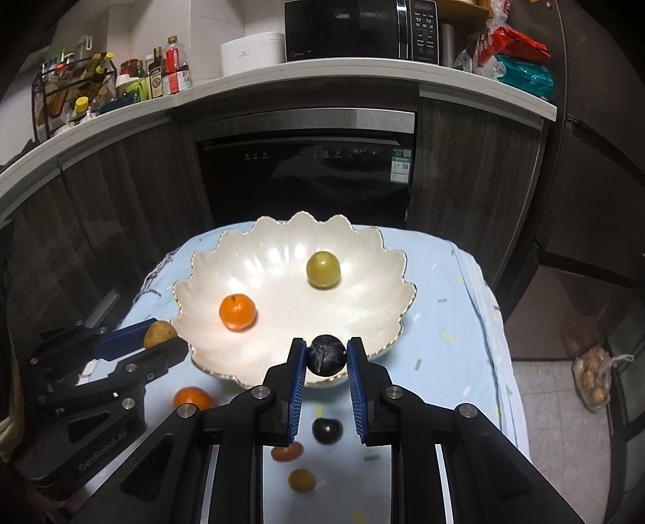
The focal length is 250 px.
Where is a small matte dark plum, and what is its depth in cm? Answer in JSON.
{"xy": [325, 355], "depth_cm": 11.7}
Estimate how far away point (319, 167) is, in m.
0.56
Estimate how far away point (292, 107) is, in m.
0.47
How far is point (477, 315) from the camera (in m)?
0.29
